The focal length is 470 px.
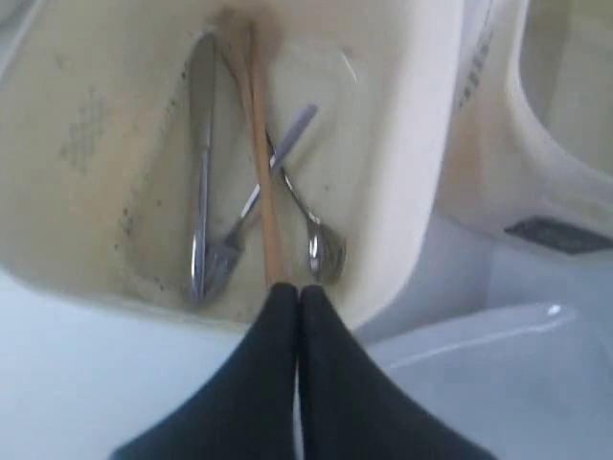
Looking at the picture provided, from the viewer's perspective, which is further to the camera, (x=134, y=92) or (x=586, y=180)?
(x=134, y=92)

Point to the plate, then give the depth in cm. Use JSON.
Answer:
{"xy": [479, 375], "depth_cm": 30.7}

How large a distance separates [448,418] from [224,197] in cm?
20.4

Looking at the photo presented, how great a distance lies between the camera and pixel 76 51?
9.45 inches

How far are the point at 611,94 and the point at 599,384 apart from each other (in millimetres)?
207

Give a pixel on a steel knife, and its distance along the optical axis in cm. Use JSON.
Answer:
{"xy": [203, 176], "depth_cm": 32.9}

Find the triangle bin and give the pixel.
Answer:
(412,144)

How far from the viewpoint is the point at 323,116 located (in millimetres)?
349

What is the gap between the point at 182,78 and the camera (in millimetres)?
346

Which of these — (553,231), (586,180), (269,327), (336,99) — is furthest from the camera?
(336,99)

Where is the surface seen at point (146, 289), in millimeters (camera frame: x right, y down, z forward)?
(-102, 51, 303)

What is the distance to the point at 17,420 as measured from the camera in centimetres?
28.5

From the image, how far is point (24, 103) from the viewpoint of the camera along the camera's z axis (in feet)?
0.682

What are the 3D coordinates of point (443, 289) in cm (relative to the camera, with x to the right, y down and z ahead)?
(9.6, 5.5, 32.7)

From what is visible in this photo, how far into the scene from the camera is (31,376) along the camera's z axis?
11.53 inches

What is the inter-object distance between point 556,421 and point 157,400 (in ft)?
0.822

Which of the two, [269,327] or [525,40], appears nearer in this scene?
[269,327]

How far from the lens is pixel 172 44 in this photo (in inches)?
13.04

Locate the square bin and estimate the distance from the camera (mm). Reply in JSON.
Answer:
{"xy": [479, 144], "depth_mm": 270}

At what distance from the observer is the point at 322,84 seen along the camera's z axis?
1.170 feet

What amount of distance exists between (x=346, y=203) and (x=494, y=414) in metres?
0.164
